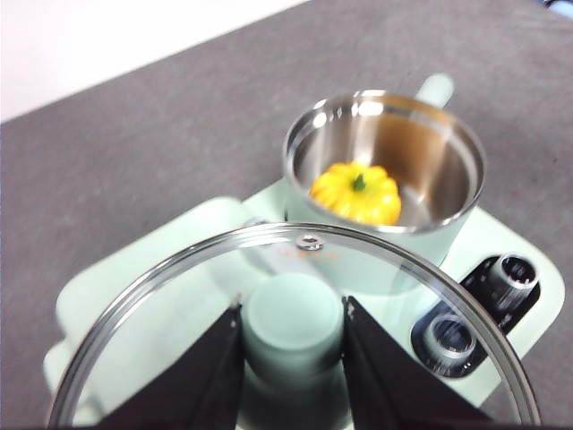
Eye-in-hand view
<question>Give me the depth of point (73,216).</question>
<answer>It's 0.459 m away.</answer>
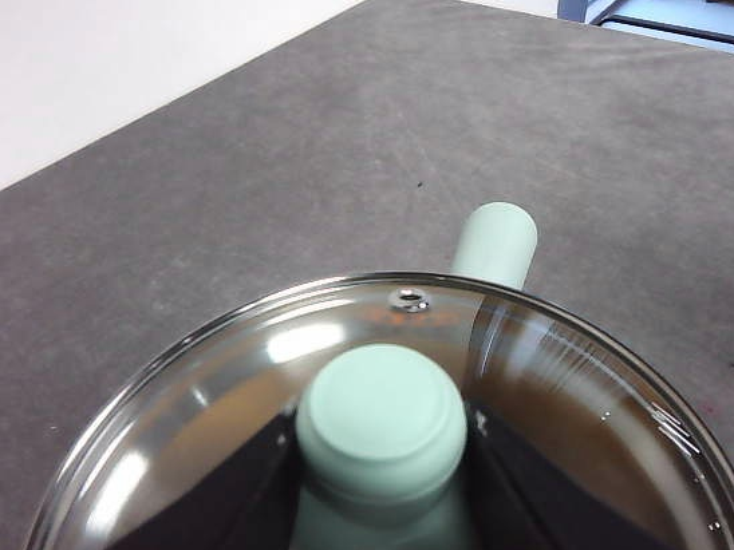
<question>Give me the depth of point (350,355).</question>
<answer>It's 0.120 m away.</answer>
